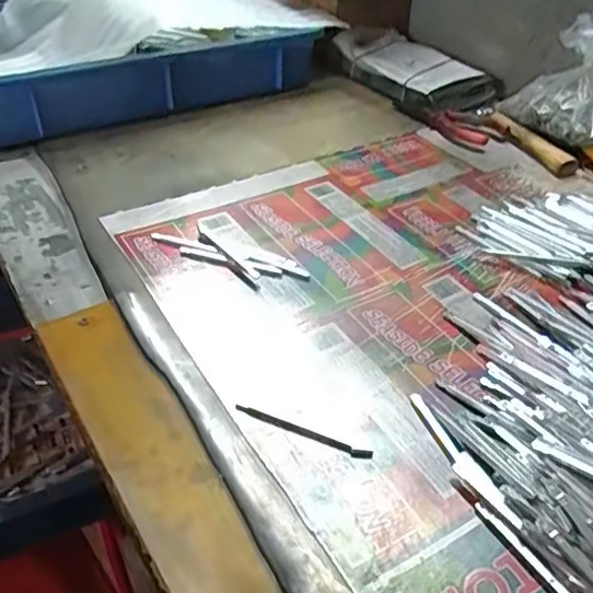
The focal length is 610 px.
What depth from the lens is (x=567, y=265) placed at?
492 millimetres

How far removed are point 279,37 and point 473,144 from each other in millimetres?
264

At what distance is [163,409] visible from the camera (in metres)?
0.38

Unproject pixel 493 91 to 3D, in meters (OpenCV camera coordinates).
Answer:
(0.245, -0.254, 0.751)

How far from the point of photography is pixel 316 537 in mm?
315

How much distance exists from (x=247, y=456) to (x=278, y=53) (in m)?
0.55

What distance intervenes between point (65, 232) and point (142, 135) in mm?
197

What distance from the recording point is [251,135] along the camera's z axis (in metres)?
0.70

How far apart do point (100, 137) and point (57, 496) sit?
393 mm

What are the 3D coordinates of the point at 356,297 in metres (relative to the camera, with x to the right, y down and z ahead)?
(0.047, 0.000, 0.473)

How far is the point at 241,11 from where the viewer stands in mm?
880

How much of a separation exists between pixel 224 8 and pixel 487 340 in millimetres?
650

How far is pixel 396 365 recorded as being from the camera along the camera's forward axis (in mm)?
417

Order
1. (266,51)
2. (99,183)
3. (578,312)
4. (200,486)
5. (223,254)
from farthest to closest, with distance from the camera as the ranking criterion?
(266,51), (99,183), (223,254), (578,312), (200,486)

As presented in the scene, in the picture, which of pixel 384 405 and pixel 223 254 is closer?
pixel 384 405

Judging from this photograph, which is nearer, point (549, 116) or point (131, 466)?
point (131, 466)

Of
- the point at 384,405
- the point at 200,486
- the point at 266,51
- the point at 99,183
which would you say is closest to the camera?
the point at 200,486

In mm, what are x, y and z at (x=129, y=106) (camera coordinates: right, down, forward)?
(-192, -218, 708)

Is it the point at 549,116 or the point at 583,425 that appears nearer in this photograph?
the point at 583,425

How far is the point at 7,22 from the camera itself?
80.8 cm

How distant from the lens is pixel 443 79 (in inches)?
29.38

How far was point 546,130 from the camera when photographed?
650 millimetres

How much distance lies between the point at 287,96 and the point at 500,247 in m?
0.38
